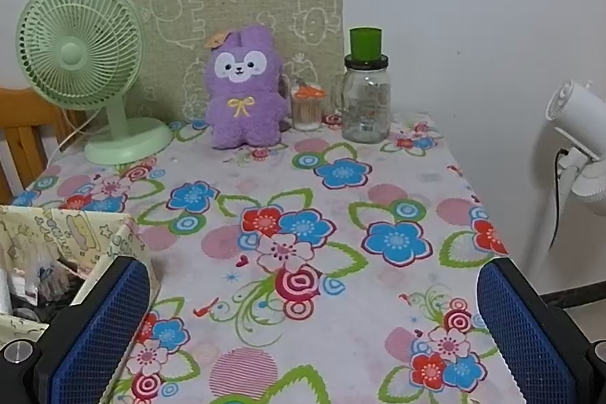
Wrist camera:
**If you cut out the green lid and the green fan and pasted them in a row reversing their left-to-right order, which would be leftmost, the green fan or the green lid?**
the green lid

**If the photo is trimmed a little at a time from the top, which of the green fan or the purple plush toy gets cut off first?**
the green fan

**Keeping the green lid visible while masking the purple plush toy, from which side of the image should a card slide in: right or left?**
left

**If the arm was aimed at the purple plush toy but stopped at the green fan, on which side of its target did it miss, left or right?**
left

